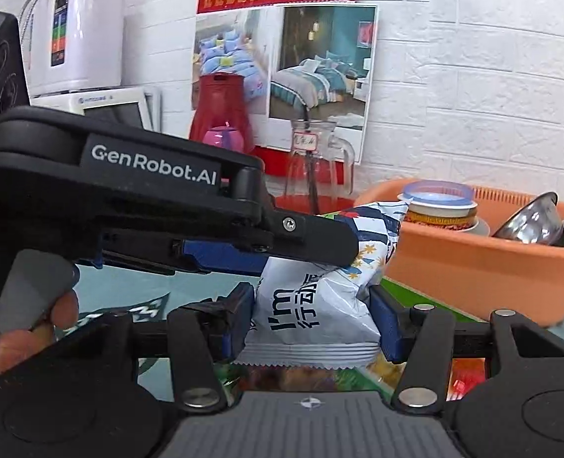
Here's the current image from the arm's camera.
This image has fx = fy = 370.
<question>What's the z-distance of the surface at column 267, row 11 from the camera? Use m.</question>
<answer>approx. 0.619 metres</answer>
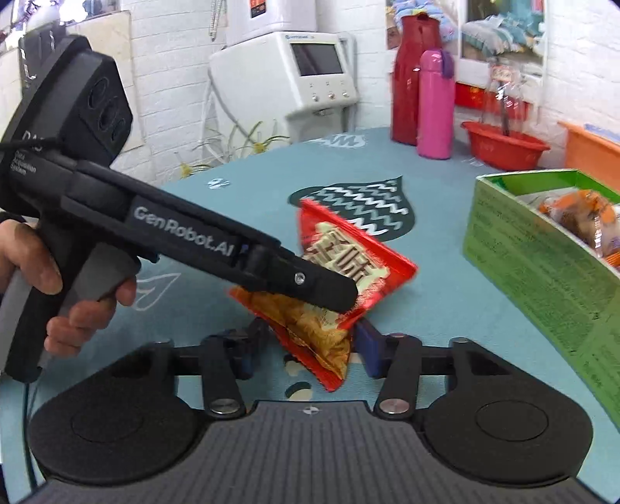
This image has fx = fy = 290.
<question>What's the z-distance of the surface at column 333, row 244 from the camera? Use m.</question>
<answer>approx. 0.160 metres</answer>
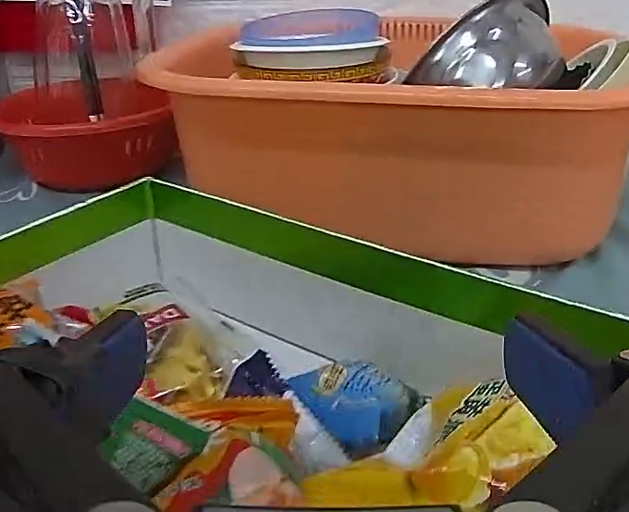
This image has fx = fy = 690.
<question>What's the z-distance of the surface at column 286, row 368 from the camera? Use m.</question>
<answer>approx. 0.322 metres</answer>
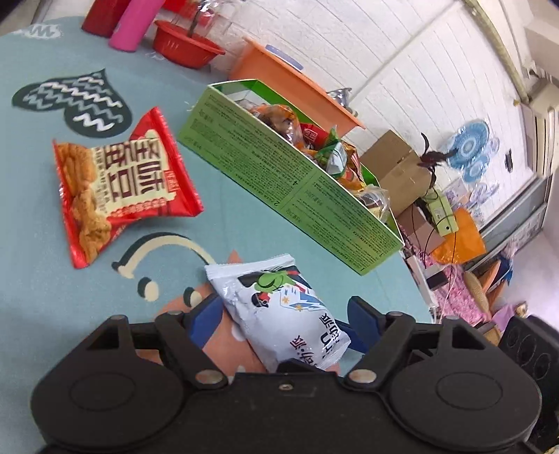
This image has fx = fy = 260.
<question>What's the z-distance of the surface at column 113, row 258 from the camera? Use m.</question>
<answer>approx. 0.130 metres</answer>
